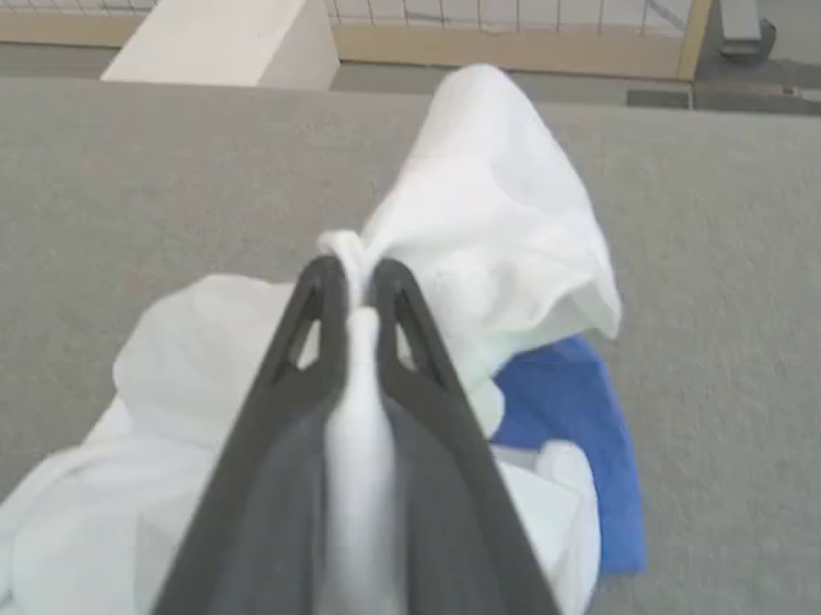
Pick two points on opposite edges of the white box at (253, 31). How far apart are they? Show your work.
Physical size ≈ 26.0 cm
Endpoints: (136, 30), (333, 32)
Size in pixels = √((333 - 136)² + (32 - 30)²) = 197 px
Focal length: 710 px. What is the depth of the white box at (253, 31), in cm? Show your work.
Distance from the camera = focal length × physical size / size in pixels = 710 × 26.0 / 197 = 93.7 cm
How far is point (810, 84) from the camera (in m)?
0.82
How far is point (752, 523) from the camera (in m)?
0.23
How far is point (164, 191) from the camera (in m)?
0.40
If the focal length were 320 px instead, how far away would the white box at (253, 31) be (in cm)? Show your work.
Distance from the camera = focal length × physical size / size in pixels = 320 × 26.0 / 197 = 42.2 cm
